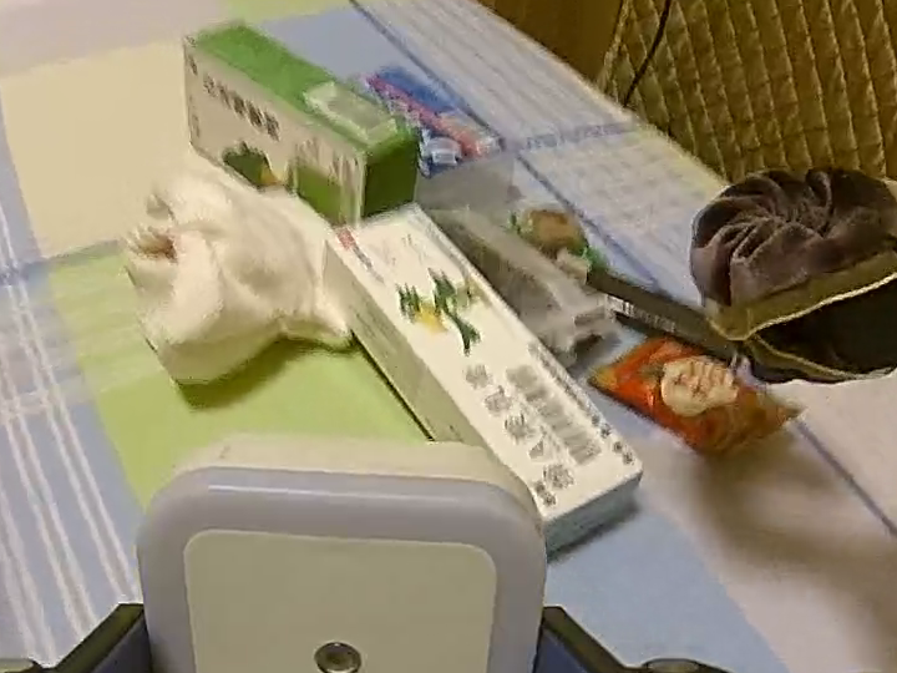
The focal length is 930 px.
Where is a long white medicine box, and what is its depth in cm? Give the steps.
Position in the image: (480, 367)
Edge pixels: (422, 423), (527, 329)
Apparent span = √((527 − 422)² + (423 − 329)²) = 141 px
Actual span ≈ 4.5 cm
Distance = focal length × actual span / apparent span = 930 × 4.5 / 141 = 29.7 cm
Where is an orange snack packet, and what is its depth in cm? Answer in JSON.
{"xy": [693, 393], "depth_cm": 30.0}
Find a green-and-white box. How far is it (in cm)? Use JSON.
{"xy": [292, 121], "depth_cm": 34.8}
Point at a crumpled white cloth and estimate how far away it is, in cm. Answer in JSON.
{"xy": [228, 278], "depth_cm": 29.4}
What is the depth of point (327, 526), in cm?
12.2
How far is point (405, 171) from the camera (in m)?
0.348
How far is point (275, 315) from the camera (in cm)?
30.9
